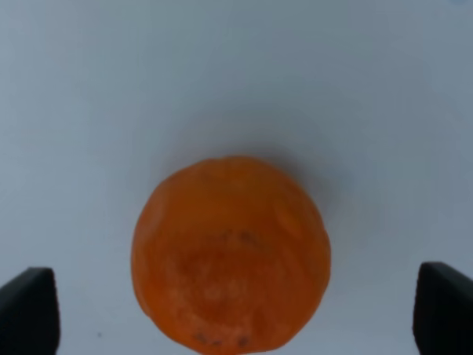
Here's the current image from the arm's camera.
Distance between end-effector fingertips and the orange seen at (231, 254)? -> Around 1.5 in, I'd say.
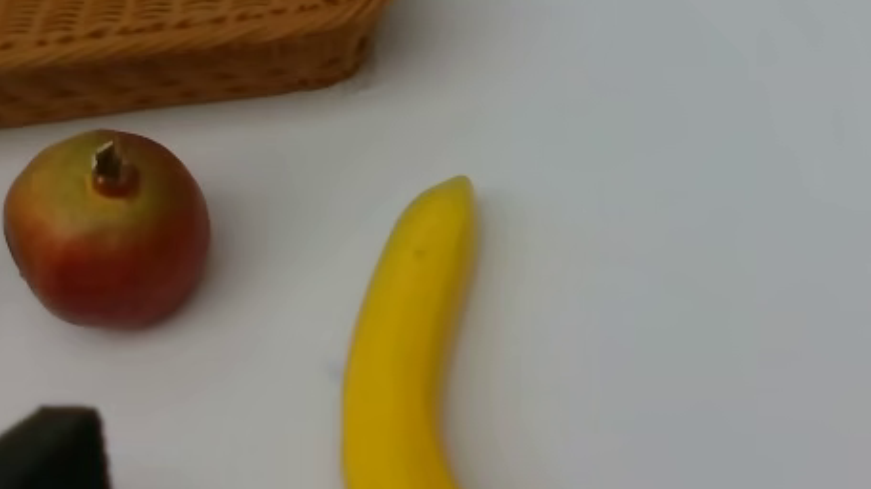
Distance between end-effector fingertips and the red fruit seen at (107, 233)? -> Around 12.9 in, I'd say.
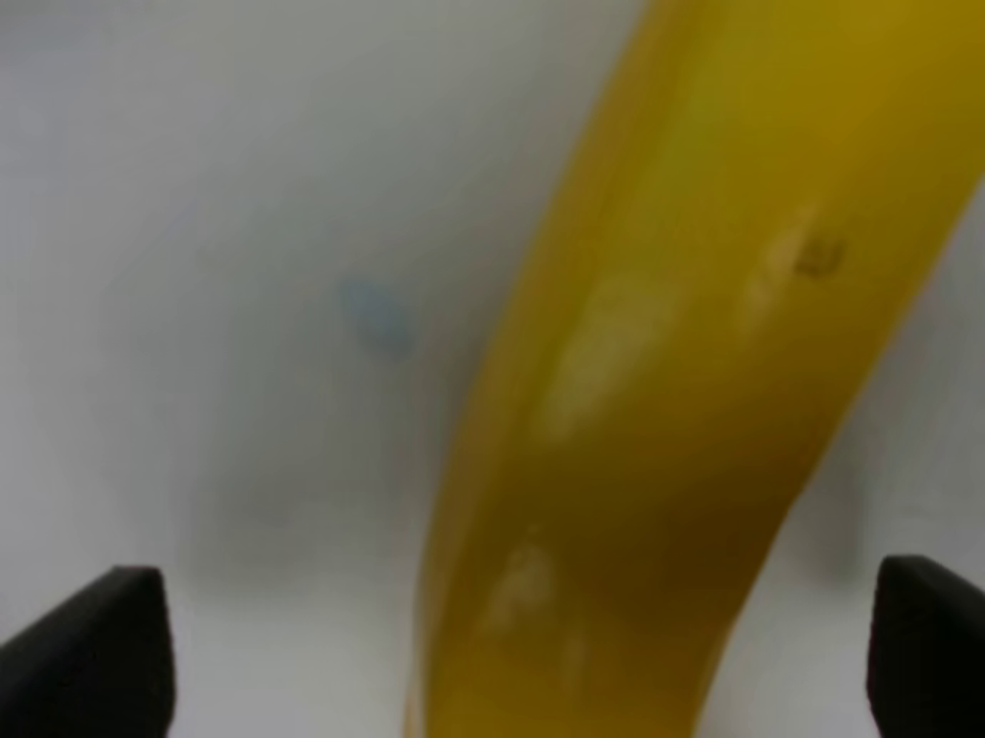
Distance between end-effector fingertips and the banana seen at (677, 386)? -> Around 1.5 in, I'd say.
